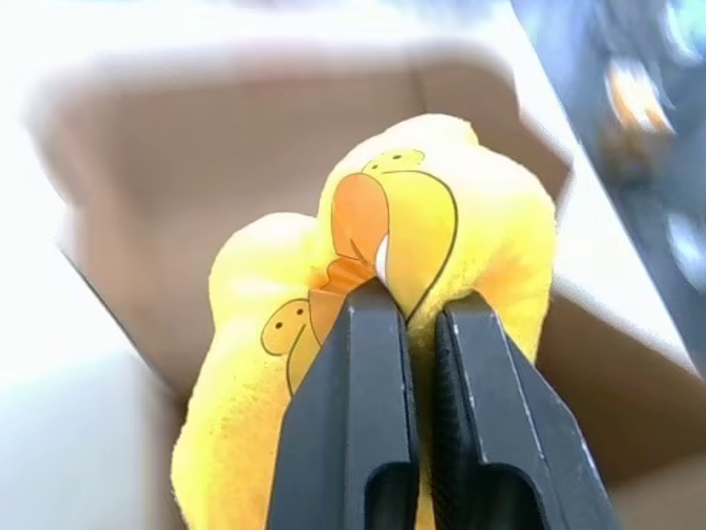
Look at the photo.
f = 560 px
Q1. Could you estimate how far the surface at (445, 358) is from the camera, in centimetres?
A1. 7.3 cm, roughly.

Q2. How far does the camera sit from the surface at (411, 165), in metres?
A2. I'd say 0.099 m.

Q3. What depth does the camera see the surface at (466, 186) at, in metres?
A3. 0.090 m or so.

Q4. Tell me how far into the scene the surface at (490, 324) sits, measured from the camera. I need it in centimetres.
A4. Around 7.4 cm.

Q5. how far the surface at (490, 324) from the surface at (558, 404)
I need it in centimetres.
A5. Approximately 1.4 cm.

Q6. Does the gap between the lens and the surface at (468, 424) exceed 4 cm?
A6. yes

